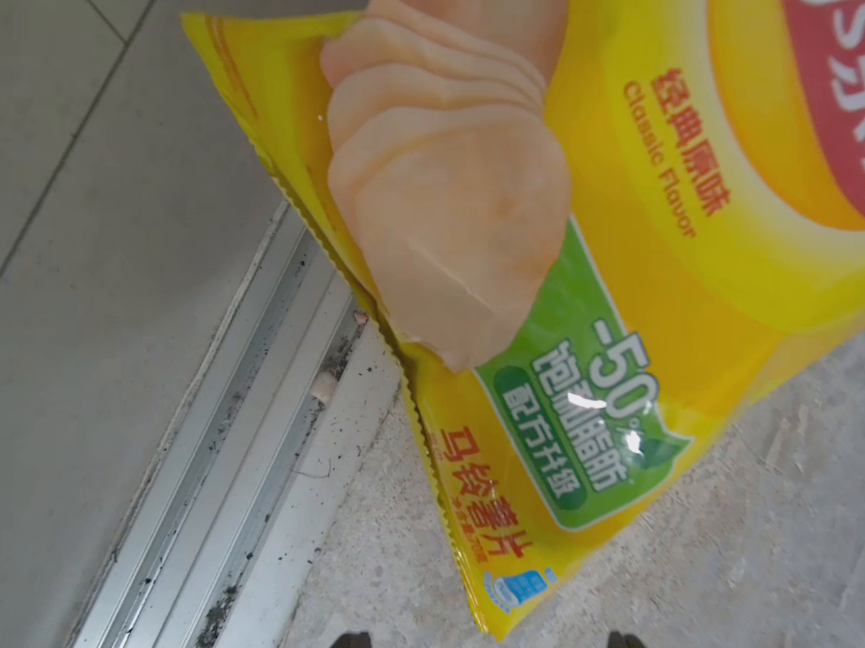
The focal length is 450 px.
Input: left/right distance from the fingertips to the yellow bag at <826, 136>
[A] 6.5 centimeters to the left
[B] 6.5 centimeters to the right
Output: B
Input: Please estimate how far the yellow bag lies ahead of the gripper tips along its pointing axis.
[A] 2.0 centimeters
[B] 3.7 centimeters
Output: B
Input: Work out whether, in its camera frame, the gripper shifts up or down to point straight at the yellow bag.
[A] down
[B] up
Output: B
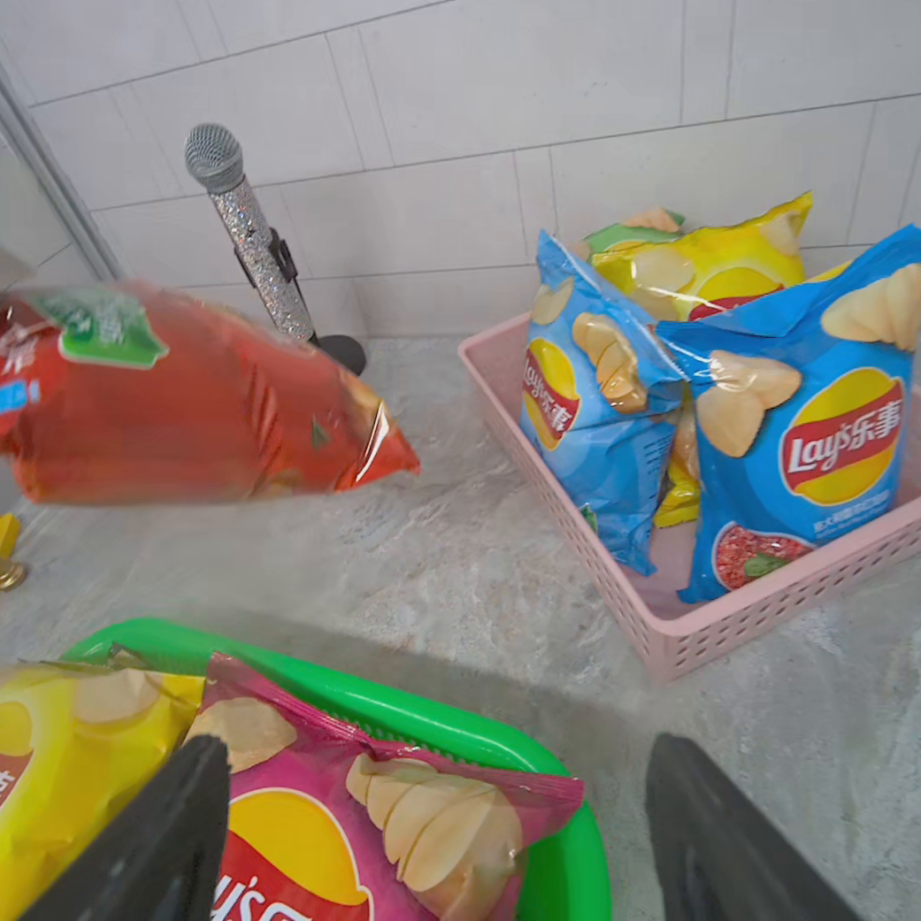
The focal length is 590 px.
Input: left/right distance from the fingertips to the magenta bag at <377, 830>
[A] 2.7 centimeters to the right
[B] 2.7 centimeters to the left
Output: B
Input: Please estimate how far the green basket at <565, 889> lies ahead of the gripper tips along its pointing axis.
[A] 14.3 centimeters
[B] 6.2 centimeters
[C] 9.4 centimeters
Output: C
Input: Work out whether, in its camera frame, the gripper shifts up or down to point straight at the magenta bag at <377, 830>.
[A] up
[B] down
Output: B
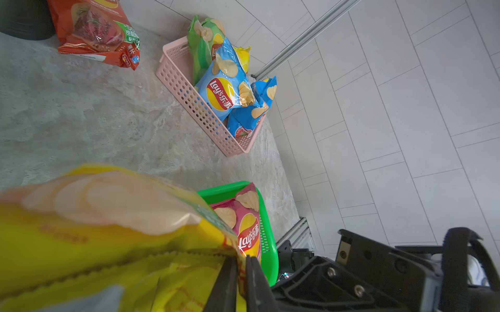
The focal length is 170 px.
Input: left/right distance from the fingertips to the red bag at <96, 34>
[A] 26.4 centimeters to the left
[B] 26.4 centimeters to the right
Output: A
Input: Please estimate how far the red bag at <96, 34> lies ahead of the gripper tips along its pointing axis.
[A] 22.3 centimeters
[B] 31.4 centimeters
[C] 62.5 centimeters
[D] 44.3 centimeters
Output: B
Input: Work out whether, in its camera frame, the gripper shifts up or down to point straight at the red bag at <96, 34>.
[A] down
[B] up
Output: B
